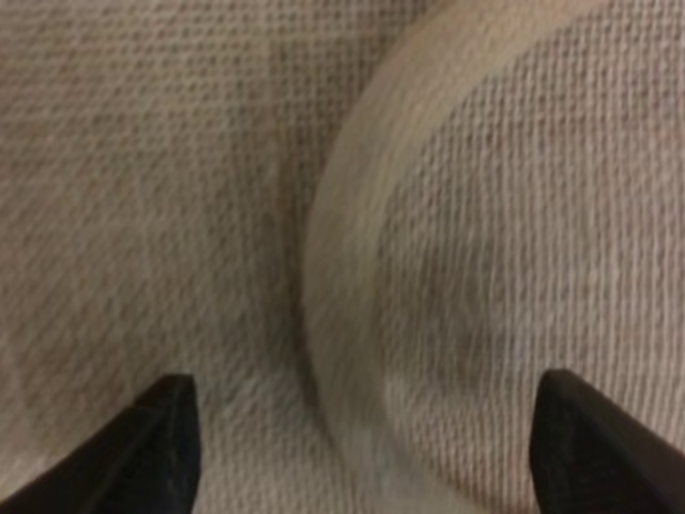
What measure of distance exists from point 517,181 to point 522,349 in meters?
0.037

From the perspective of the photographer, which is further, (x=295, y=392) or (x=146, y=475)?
(x=295, y=392)

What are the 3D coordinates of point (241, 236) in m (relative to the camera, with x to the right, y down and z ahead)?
(-0.022, -0.005, 0.133)

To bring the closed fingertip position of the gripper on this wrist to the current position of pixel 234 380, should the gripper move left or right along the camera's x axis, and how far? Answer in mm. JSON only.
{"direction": "left", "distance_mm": 28}

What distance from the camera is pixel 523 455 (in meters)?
0.149

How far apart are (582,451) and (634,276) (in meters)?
0.054

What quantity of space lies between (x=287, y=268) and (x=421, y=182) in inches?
1.30

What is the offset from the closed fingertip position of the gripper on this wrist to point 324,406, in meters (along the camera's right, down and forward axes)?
(-0.009, 0.002, 0.020)

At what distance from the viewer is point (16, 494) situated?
83 millimetres

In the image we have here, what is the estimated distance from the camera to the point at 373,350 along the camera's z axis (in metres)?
0.141

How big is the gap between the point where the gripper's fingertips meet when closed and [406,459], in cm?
3.0

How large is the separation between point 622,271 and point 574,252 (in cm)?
1.2

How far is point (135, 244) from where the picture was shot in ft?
0.432

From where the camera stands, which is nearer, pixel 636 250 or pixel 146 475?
pixel 146 475

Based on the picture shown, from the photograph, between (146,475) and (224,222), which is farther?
(224,222)

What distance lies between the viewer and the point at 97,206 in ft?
0.424

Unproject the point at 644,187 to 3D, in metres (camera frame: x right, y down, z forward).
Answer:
(0.062, -0.015, 0.137)

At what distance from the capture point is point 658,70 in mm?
132

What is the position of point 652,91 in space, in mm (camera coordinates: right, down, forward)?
(61, -34, 132)

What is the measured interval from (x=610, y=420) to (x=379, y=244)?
0.056m

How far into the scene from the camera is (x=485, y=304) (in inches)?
5.52

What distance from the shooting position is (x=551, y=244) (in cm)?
13.8

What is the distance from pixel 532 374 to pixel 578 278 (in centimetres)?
2.3

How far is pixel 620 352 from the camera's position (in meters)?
0.146
